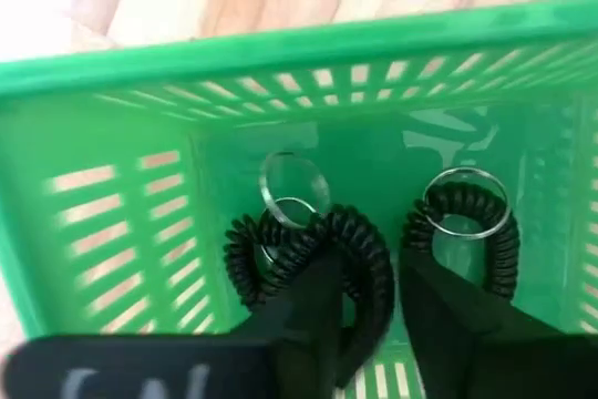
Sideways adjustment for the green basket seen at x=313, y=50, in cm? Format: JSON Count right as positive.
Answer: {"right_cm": -1.3}
